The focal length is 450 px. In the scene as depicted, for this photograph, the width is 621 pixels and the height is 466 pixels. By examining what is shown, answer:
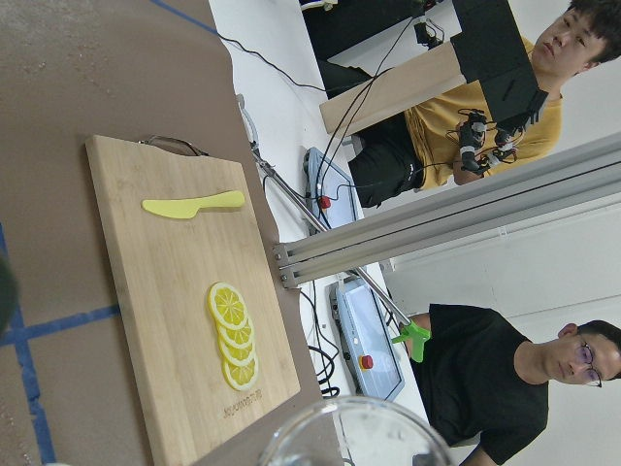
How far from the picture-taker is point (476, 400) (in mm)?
1514

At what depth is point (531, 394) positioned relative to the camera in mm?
1486

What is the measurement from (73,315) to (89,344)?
0.095 ft

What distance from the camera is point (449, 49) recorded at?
3.772ft

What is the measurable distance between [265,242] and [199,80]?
254 mm

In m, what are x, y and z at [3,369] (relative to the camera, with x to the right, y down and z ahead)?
(-0.226, 0.101, 0.327)

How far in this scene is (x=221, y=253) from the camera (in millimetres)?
549

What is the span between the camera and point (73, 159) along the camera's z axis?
0.431 meters

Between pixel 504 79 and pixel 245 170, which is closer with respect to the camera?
pixel 245 170

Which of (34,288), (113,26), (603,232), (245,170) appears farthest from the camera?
(603,232)

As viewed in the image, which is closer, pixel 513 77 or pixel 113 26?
pixel 113 26

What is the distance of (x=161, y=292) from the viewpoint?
45.2 centimetres

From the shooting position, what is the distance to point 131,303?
0.419 meters

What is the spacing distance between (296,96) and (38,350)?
3.182 feet

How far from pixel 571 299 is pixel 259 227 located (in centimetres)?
207.1

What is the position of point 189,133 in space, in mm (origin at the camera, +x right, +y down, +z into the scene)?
(-161, -130, 594)

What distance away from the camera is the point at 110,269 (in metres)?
0.429

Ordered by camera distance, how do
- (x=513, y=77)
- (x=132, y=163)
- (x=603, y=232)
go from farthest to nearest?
(x=603, y=232)
(x=513, y=77)
(x=132, y=163)

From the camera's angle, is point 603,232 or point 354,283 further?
point 603,232

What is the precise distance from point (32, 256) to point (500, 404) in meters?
1.516

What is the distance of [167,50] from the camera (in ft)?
1.990

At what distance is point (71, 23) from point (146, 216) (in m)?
0.224

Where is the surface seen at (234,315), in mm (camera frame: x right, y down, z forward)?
(-90, 97, 520)
